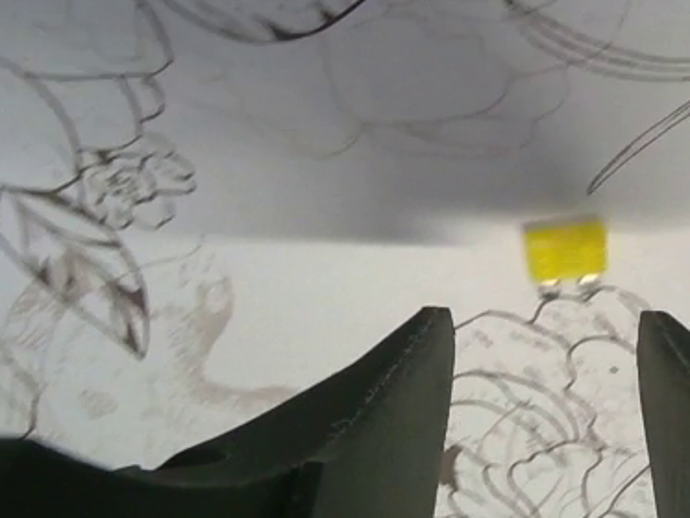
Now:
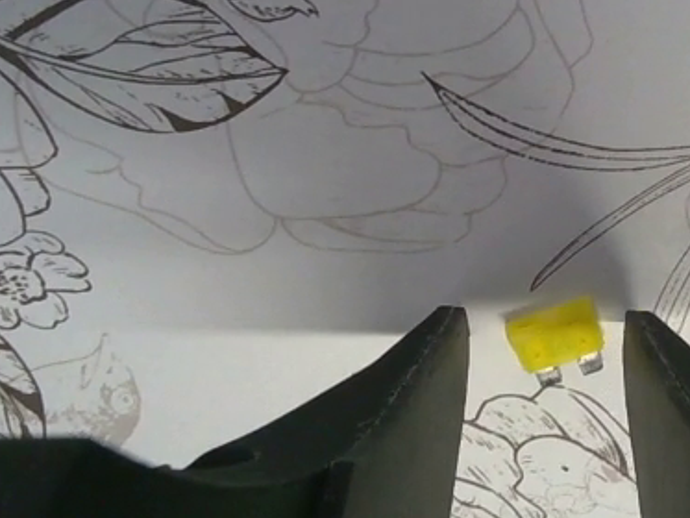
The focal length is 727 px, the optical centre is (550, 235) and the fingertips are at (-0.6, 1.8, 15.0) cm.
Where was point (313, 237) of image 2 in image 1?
[393, 142]
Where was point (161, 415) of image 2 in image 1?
[251, 312]
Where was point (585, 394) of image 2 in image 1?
[635, 296]
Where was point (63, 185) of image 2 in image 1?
[176, 91]
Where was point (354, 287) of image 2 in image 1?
[427, 193]
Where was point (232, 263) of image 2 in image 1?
[320, 166]
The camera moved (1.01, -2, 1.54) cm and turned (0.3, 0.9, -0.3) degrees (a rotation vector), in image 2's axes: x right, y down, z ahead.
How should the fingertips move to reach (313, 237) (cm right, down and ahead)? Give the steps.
Same point in image 1: (393, 142)
Lens distortion: small
Without the rotation = (393, 142) rotated by (-0.3, -0.9, 0.3) degrees = (382, 145)
Shift in y = 145 - 237 = -92 px
Pixels from centre = 145 - 235 = -90 px
Depth = (focal length * move down - pixels from centre * move ahead) / shift = (727 * (-2) - (-90) * 1.54) / (-92) = (-1454 - (-138.6)) / (-92) = -1315.4 / (-92) = 14.3 cm
Right of the camera = (x - centre x) * depth / focal length = (313 - 550) * 14.3 / 727 = -4.7 cm
Down from the camera = (y - centre y) * depth / focal length = (237 - 235) * 14.3 / 727 = 0.0 cm
From the fingertips = (right, down, depth) - fingertips = (-4.7, 0.0, 14.3) - (-0.6, 1.8, 15.0) = (-4.1, -1.8, -0.7) cm
If I closed now, would that point be between the fingertips? maybe
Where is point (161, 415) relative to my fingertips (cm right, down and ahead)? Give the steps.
Same point in image 1: (251, 312)
Lens distortion: small
Without the rotation = (251, 312) rotated by (-0.3, -0.9, 0.3) degrees = (237, 315)
Shift in y = 315 - 415 = -100 px
Pixels from centre = 315 - 235 = 80 px
Depth = (focal length * move down - pixels from centre * move ahead) / shift = (727 * (-2) - 80 * 1.54) / (-100) = (-1454 - 123.2) / (-100) = -1577.2 / (-100) = 15.8 cm
Right of the camera = (x - centre x) * depth / focal length = (161 - 550) * 15.8 / 727 = -8.5 cm
Down from the camera = (y - centre y) * depth / focal length = (415 - 235) * 15.8 / 727 = 3.9 cm
From the fingertips = (right, down, depth) - fingertips = (-8.5, 3.9, 15.8) - (-0.6, 1.8, 15.0) = (-7.9, 2.1, 0.8) cm
If I closed now, would that point be between the fingertips? no
